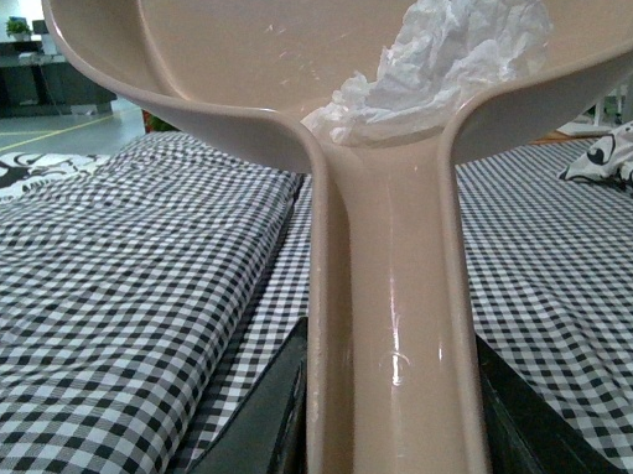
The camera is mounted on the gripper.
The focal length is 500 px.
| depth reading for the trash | 5.6 in. |
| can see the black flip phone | No. |
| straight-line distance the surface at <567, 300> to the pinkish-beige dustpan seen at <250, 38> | 23.2 in. |
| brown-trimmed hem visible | No. |
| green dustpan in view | No. |
